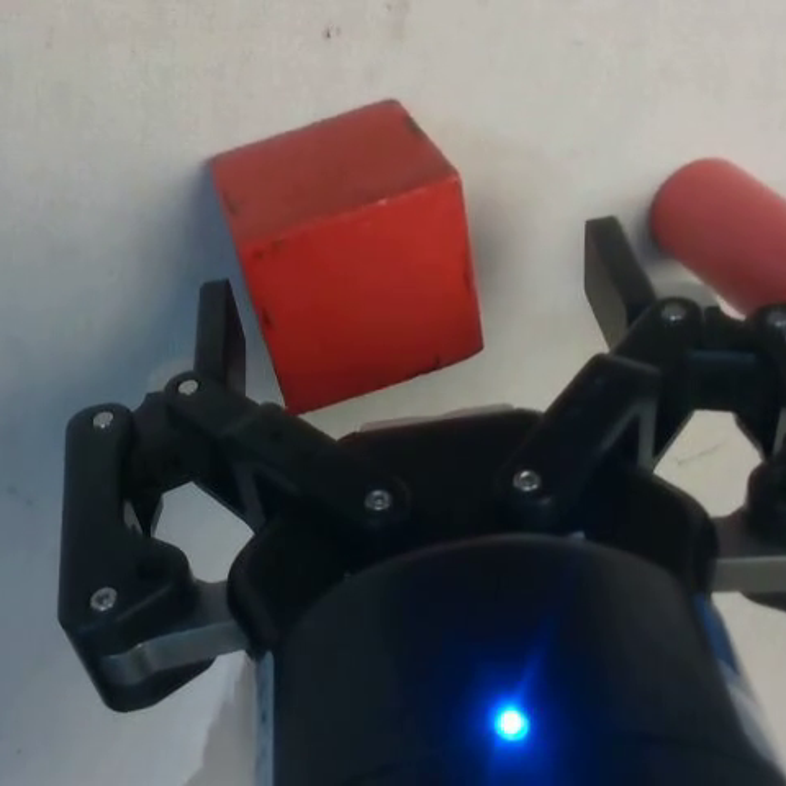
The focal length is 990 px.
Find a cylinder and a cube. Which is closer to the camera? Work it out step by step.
Cylinder: at (729, 230), depth ≈ 25.1 cm
Cube: at (347, 251), depth ≈ 21.2 cm
Compare the depths: 21.2 < 25.1
Answer: cube
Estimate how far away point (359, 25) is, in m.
0.23
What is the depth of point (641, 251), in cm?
28.5
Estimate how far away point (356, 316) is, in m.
0.22
